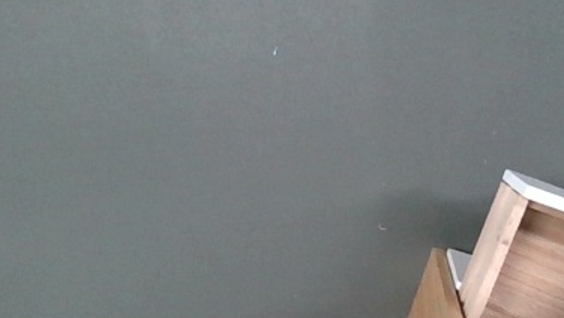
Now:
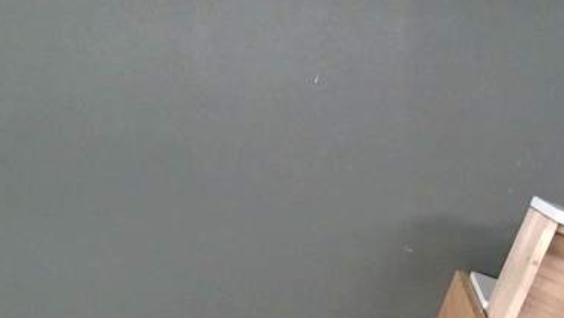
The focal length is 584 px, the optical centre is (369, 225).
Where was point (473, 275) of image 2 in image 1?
[449, 252]
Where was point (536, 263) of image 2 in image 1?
[506, 242]
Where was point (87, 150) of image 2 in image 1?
[39, 137]
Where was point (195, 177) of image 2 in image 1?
[154, 161]
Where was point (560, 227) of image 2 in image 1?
[531, 203]
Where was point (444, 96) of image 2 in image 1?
[412, 64]
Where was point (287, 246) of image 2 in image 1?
[254, 229]
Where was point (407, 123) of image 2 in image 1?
[373, 95]
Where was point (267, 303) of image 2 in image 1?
[238, 289]
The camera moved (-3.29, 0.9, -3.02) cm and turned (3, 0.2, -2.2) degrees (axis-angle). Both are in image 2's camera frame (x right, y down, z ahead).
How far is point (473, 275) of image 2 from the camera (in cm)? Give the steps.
Same point in image 1: (449, 252)
Lens distortion: small
Without the rotation = (449, 252) rotated by (-3, -0.2, 2.2) degrees = (446, 286)
Shift in x = 446 - 473 = -27 px
Pixels from centre = 446 - 369 = 77 px
Depth = (focal length * move right - pixels from centre * move ahead) / shift = (584 * (-3.29) - 77 * (-3.02)) / (-27) = (-1921.36 - (-232.54)) / (-27) = -1688.82 / (-27) = 62.5 cm
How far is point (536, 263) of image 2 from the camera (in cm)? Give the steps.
Same point in image 1: (506, 242)
Lens distortion: small
Without the rotation = (506, 242) rotated by (-3, -0.2, 2.2) degrees = (503, 278)
Shift in x = 503 - 536 = -33 px
Pixels from centre = 503 - 369 = 134 px
Depth = (focal length * move right - pixels from centre * move ahead) / shift = (584 * (-3.29) - 134 * (-3.02)) / (-33) = (-1921.36 - (-404.68)) / (-33) = -1516.68 / (-33) = 46.0 cm
